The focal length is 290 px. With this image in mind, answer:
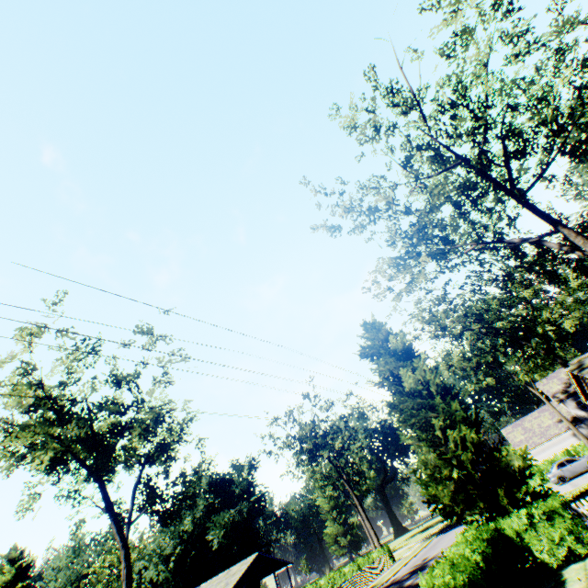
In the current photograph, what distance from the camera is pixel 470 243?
22594 millimetres

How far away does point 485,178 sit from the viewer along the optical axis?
54.1 ft

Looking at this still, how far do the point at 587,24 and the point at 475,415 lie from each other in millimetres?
22796

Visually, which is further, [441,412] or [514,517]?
[441,412]

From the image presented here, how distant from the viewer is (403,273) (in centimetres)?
2128

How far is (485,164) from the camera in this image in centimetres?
1553

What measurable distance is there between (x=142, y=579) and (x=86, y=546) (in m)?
53.0

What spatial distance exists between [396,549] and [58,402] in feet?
191

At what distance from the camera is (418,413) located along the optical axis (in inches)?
769

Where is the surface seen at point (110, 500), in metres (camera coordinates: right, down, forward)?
(-12.35, 13.90, 19.81)

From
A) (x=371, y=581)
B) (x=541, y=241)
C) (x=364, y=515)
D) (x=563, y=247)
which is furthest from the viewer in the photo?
(x=364, y=515)

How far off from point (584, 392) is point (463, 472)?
692 inches

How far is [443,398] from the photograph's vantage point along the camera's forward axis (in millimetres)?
20562

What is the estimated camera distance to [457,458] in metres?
18.0

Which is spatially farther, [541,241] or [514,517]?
[541,241]

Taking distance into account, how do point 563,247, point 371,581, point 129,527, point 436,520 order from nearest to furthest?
point 563,247
point 129,527
point 371,581
point 436,520

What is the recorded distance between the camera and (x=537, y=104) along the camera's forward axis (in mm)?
16094

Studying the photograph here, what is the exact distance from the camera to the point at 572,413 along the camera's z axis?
4706 cm

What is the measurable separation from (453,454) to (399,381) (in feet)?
18.9

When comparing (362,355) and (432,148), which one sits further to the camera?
(362,355)

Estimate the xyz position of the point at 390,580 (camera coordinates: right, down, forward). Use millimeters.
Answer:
(8587, 25355, 26047)

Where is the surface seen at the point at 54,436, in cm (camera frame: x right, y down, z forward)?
(-1687, 1007, 2072)

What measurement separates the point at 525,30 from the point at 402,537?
308 feet
